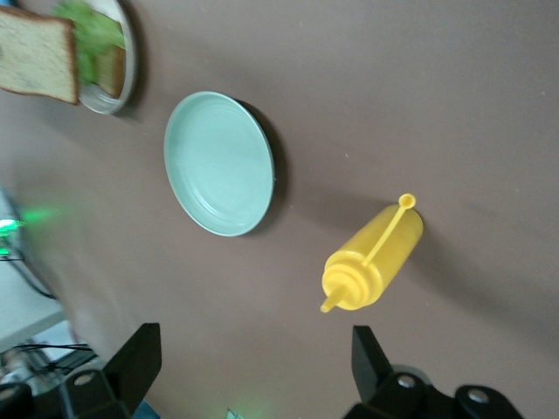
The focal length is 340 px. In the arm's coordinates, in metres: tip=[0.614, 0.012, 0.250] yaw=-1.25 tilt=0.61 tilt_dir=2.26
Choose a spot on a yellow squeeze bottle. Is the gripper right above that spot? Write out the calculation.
Yellow squeeze bottle: pixel (360, 271)
Spot straight below the gripper: (361, 236)
Error right in the picture ≈ 0.013 m
Error up in the picture ≈ -0.012 m
Picture right, in the arm's axes = (cos(yaw), sin(yaw)) = (cos(-1.25), sin(-1.25)) = (0.315, -0.949)
Picture up, in the arm's axes = (-sin(yaw), cos(yaw)) = (0.949, 0.315)
Move = error right × picture right + error up × picture up = 0.013 × (0.315, -0.949) + (-0.012) × (0.949, 0.315) = (-0.007, -0.016) m
Target = tip + move = (0.614, 0.012) + (-0.007, -0.016) = (0.607, -0.004) m
Length of the move = √((-0.007)² + (-0.016)²) = 0.017 m
Lined up (within 0.02 m)? 0.017 < 0.02, so yes
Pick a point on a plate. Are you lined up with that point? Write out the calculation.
Plate: pixel (218, 154)
Spot straight below the gripper: (361, 236)
Error right in the picture ≈ -0.250 m
Error up in the picture ≈ 0.033 m
Picture right, in the arm's axes = (cos(yaw), sin(yaw)) = (cos(-1.25), sin(-1.25)) = (0.315, -0.949)
Picture up, in the arm's axes = (-sin(yaw), cos(yaw)) = (0.949, 0.315)
Move = error right × picture right + error up × picture up = -0.250 × (0.315, -0.949) + 0.033 × (0.949, 0.315) = (-0.047, 0.248) m
Target = tip + move = (0.614, 0.012) + (-0.047, 0.248) = (0.567, 0.260) m
Length of the move = √((-0.047)² + 0.248²) = 0.252 m
Lined up (within 0.02 m)? 0.252 ≥ 0.02, so no
